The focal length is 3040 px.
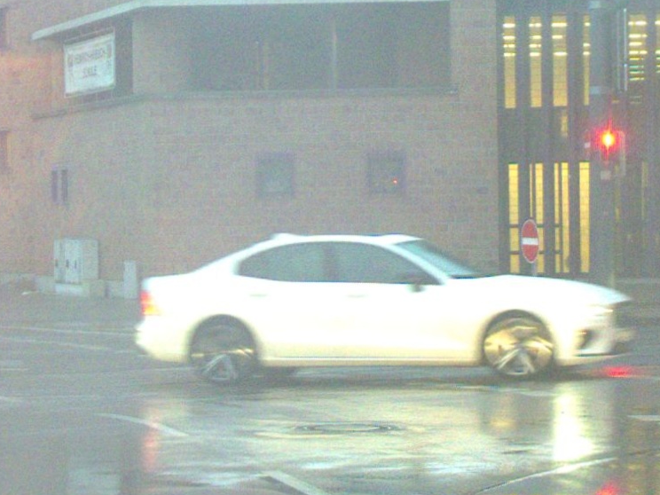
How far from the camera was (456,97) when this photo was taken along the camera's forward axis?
66616 millimetres

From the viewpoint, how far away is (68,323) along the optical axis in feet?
96.5

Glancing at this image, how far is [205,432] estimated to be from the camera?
29320 millimetres

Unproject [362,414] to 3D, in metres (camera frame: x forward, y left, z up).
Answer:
(28.71, -0.30, -1.57)

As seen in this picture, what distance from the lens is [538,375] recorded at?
28.3 meters

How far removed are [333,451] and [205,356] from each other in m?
1.60

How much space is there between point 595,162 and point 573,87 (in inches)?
67.5

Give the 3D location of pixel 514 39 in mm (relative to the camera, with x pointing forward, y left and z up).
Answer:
(66610, -4028, 4504)

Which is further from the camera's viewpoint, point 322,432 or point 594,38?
point 594,38

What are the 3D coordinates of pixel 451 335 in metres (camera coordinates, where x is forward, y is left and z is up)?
(28.48, -1.13, -0.82)

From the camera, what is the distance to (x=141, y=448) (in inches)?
1167

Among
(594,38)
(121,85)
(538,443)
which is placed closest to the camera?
(538,443)

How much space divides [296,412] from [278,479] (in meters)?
0.66

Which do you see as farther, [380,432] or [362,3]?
[362,3]

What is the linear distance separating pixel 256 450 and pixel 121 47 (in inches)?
1728

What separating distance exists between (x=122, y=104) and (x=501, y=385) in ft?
146

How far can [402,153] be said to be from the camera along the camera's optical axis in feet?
219

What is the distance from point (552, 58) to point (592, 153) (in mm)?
2255

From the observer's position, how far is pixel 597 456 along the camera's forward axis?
28.6 m

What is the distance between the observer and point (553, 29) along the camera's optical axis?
2639 inches

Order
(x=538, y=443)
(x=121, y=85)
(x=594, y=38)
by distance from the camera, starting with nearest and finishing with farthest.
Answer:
(x=538, y=443), (x=594, y=38), (x=121, y=85)

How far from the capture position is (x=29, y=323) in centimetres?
2930

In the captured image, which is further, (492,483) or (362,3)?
(362,3)
